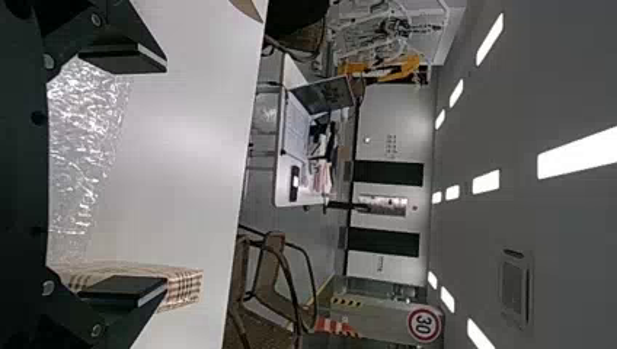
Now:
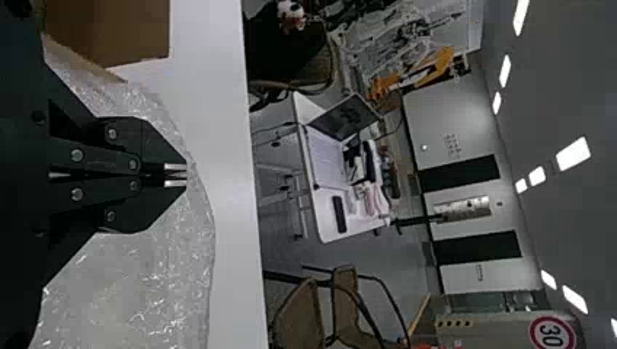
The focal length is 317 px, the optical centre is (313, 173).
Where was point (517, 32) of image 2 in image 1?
[477, 62]
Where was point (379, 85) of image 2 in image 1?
[345, 68]
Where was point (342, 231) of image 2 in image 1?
[292, 200]
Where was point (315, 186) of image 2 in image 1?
[281, 151]
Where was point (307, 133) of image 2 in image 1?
[288, 98]
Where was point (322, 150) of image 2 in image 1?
[295, 119]
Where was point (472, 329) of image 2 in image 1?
[360, 309]
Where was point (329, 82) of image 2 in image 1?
[315, 53]
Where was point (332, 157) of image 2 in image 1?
[301, 128]
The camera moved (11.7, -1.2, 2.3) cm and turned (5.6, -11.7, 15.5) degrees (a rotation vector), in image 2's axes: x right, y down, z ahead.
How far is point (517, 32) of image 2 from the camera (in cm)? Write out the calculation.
In image 1: (477, 62)
Lens distortion: small
With the camera's turn undone = (477, 62) rotated by (-5.6, 11.7, -15.5) degrees = (524, 32)
Disparity in x = 524 - 517 = 7 px, too small to triangulate
Depth ~ 523.8 cm
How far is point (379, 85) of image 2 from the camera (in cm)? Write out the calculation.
In image 1: (345, 68)
Lens distortion: small
With the camera's turn undone = (345, 68) rotated by (-5.6, 11.7, -15.5) degrees = (384, 85)
Disparity in x = 384 - 379 = 5 px, too small to triangulate
Depth ~ 634.7 cm
